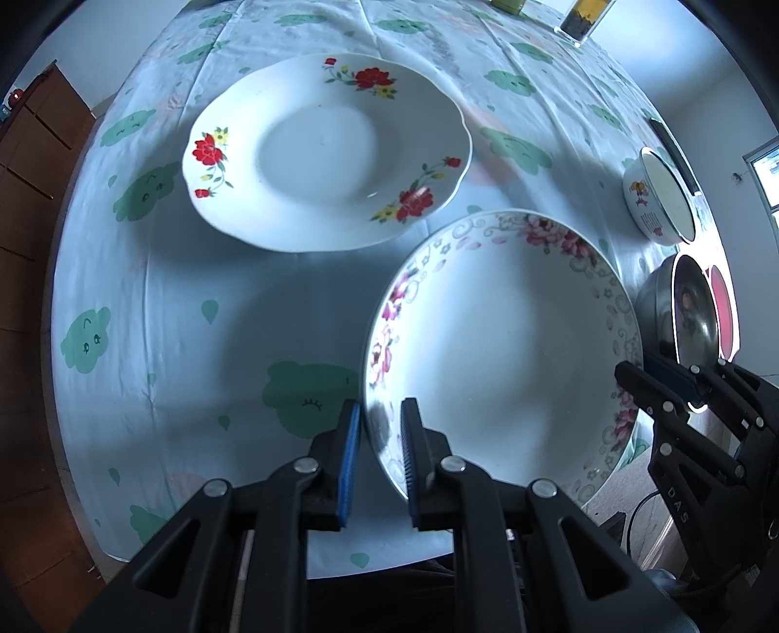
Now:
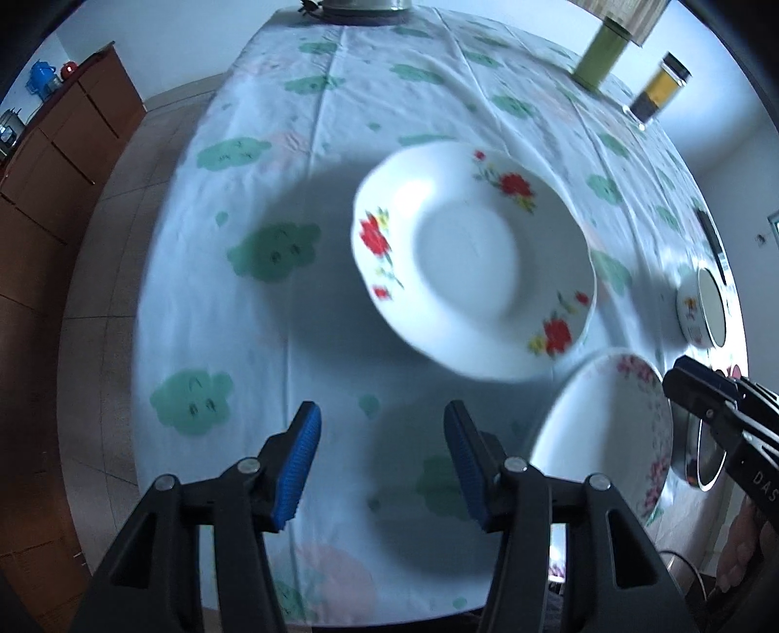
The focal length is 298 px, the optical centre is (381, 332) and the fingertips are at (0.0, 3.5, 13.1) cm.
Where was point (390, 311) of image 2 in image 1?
[207, 208]
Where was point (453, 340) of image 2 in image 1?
[281, 224]
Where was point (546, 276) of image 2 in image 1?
[410, 152]
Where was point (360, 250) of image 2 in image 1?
[189, 164]
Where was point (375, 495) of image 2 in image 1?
[224, 410]
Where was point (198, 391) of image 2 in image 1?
[89, 329]
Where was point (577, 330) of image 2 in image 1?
[443, 193]
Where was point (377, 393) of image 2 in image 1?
[221, 294]
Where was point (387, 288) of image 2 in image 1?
[211, 189]
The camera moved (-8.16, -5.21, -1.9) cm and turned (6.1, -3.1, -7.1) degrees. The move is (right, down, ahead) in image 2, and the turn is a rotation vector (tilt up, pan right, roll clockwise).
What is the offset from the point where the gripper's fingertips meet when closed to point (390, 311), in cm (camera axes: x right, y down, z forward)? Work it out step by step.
Match in image 1: (207, 208)
Lens distortion: too large to triangulate
Depth ≈ 15.9 cm
Right of the camera = (x − centre x) × depth ÷ focal length = (390 − 381) × 15.9 ÷ 298 = 0.5 cm
Down from the camera = (y − centre y) × depth ÷ focal length = (311 − 332) × 15.9 ÷ 298 = -1.1 cm
Offset = (right, down, depth) − fingertips = (0.5, -1.1, 15.9) − (0.0, 3.5, 13.1) = (0.5, -4.6, 2.8) cm
If I closed now, would that point be between the fingertips? no
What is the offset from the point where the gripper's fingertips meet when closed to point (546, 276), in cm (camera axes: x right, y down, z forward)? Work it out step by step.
Match in image 1: (410, 152)
Lens distortion: too large to triangulate
Depth ≈ 19.6 cm
Right of the camera ≈ 12.4 cm
Down from the camera ≈ -4.2 cm
Offset = (right, down, depth) − fingertips = (12.4, -4.2, 19.6) − (0.0, 3.5, 13.1) = (12.4, -7.7, 6.5) cm
If I closed now, would that point be between the fingertips? no
